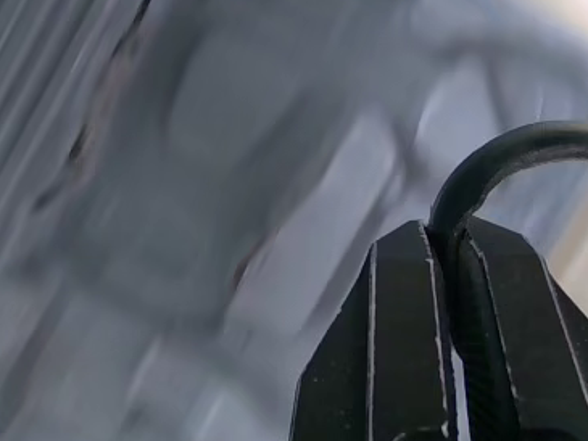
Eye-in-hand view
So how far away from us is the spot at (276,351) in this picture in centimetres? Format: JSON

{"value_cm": 17}

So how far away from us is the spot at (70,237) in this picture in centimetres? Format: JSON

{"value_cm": 16}

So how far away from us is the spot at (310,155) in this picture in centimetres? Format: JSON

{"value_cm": 16}

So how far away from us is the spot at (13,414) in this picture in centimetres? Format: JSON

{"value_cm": 17}

